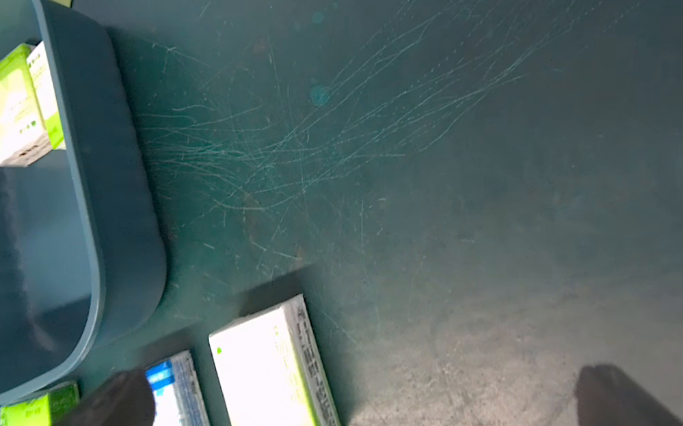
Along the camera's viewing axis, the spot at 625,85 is 8 in out.
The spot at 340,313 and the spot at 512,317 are 4 in apart.
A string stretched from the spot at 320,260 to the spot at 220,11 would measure 7 in.
